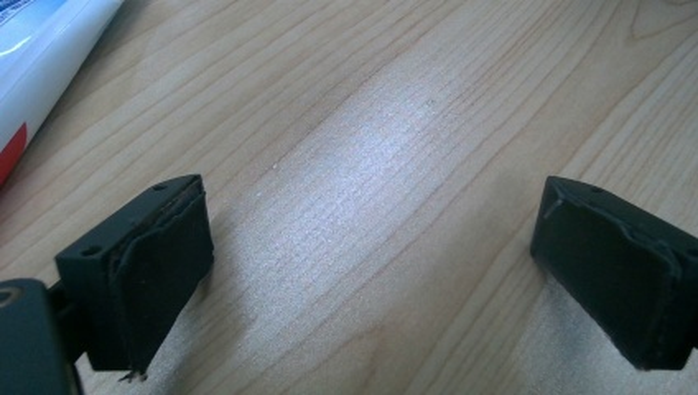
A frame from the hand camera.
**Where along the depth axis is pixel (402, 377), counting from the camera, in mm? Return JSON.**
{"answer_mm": 86}

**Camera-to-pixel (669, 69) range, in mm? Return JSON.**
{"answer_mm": 128}

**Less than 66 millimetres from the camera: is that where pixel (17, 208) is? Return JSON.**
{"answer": false}

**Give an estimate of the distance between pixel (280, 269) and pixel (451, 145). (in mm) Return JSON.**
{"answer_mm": 64}

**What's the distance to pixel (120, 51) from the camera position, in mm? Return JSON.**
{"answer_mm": 126}

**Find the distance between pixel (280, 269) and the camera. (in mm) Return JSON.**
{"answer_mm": 96}

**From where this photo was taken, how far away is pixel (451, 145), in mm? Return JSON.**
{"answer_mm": 113}

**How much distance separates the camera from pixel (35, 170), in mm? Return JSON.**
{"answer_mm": 107}

